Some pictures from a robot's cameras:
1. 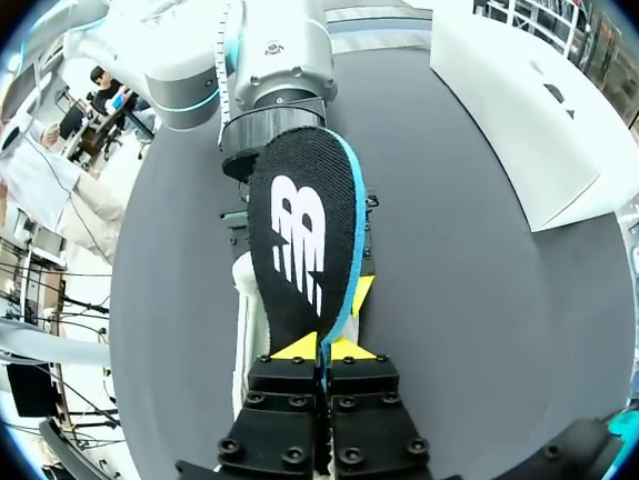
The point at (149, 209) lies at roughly 34.9 cm from the camera.
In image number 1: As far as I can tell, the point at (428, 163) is 25.7 cm from the camera.
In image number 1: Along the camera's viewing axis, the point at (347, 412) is 6.0 cm out.
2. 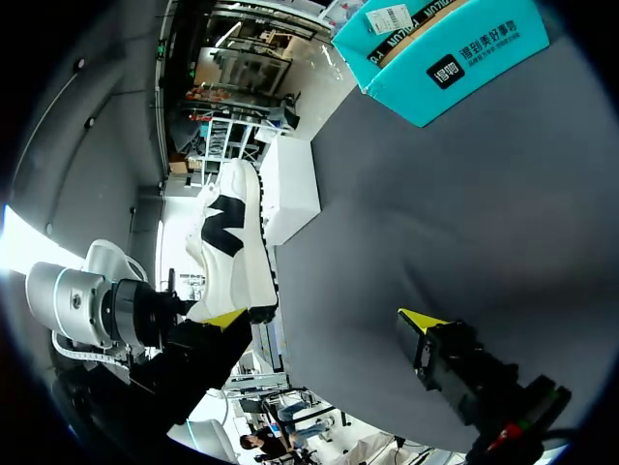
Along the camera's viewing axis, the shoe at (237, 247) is 23.7 cm out.
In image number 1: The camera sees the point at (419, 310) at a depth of 20.2 cm.
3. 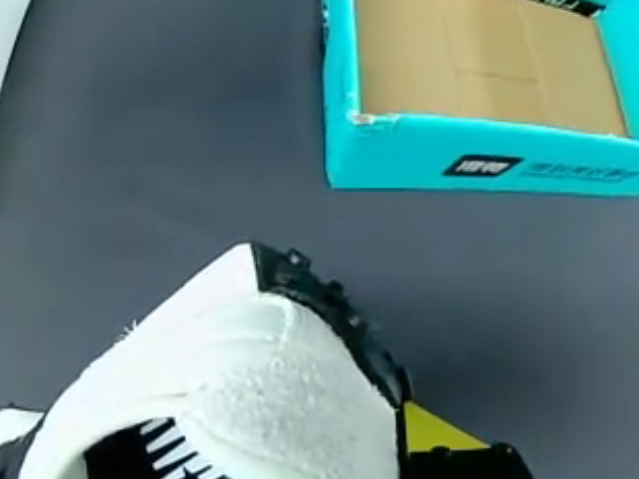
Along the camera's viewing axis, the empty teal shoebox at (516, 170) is 35.6 cm out.
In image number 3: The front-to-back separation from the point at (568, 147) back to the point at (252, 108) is 12.2 cm.
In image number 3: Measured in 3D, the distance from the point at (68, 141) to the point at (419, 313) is 40.3 cm.
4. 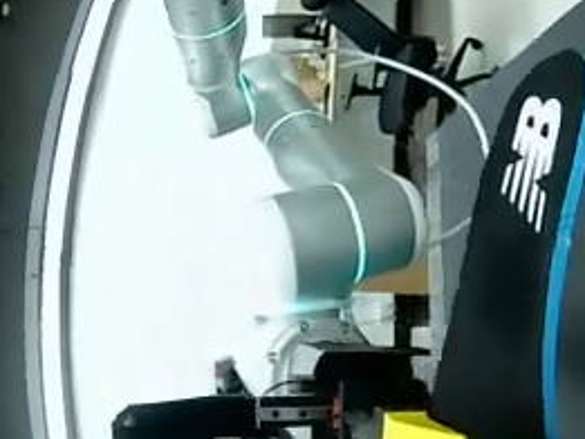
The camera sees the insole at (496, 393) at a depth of 14.6 cm.
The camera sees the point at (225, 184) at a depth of 334.7 cm.
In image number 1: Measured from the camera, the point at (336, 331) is 9.8 cm away.
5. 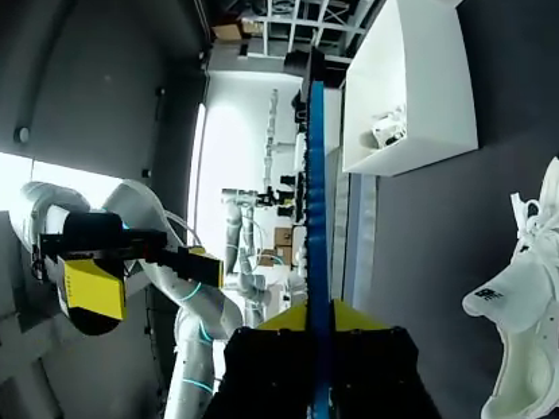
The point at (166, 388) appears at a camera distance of 462.8 cm.
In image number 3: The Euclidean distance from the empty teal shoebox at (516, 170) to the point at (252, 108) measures 26.1 cm.
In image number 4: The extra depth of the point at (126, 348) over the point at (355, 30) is 61.8 cm.
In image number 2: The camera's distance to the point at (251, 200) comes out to 27.4 cm.
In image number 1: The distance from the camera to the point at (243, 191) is 29.9 cm.
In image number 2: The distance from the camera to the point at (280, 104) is 300.6 cm.
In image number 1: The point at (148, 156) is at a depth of 43.3 cm.
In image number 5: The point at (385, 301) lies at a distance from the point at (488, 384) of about 44.8 cm.
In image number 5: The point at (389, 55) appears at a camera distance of 54.9 cm.
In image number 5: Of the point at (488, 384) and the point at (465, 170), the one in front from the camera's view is the point at (488, 384).
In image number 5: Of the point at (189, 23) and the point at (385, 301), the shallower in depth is the point at (385, 301).
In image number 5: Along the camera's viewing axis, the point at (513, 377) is 18.2 cm out.
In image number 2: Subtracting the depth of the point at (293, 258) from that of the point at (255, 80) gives 311.7 cm.
